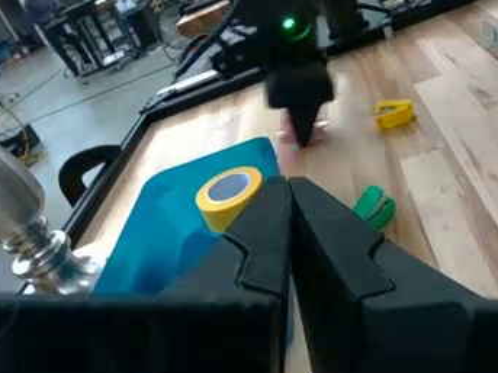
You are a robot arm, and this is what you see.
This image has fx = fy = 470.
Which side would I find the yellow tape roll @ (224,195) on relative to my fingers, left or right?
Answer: Left.
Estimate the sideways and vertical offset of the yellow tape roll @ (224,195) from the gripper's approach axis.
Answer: 1.3 inches left / 5.5 inches down.
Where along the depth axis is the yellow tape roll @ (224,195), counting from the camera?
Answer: Roughly 16.0 inches.
